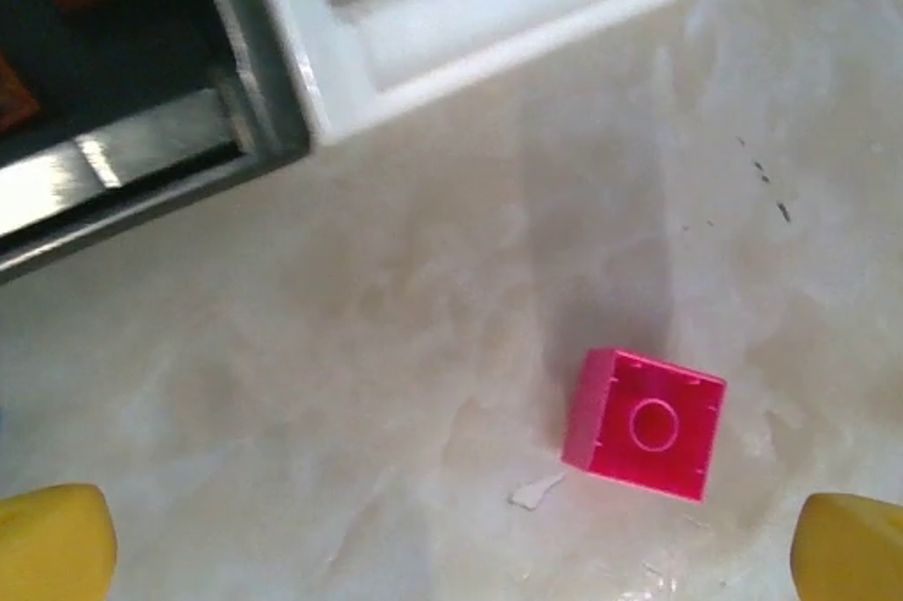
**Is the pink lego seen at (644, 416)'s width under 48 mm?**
Yes.

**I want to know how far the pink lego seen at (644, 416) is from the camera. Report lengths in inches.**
6.8

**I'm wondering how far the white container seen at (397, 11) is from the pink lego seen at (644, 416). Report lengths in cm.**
11.3

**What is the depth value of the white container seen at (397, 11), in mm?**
151

